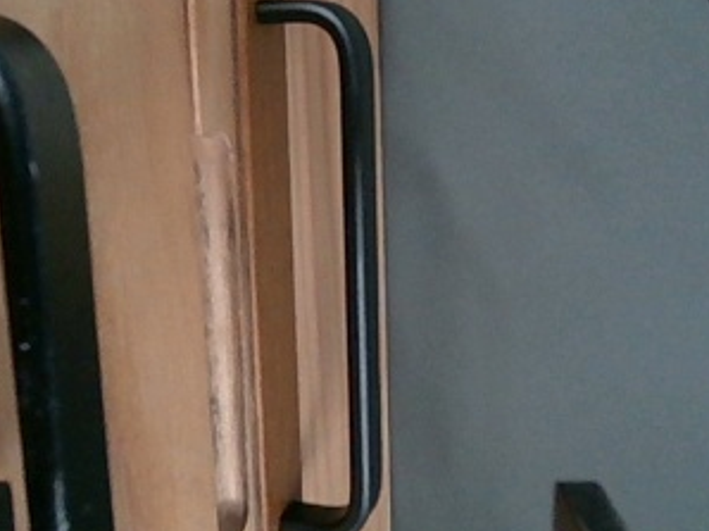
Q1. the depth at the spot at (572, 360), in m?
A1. 0.40 m.

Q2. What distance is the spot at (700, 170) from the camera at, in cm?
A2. 36 cm.

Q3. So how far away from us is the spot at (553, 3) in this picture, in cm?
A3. 36 cm.

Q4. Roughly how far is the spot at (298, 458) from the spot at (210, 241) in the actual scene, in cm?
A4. 9 cm.

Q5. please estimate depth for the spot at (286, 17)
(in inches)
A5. 10 in.

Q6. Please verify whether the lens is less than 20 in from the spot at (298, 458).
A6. Yes.

